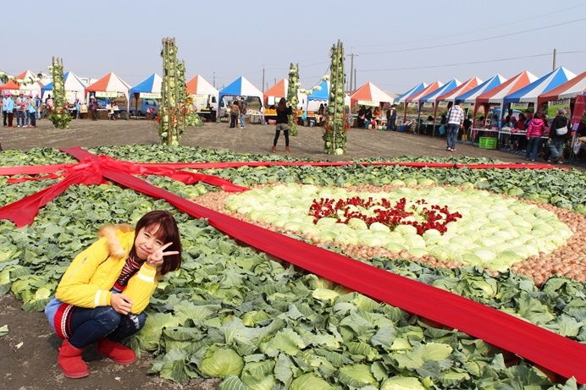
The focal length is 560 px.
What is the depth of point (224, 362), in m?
3.594
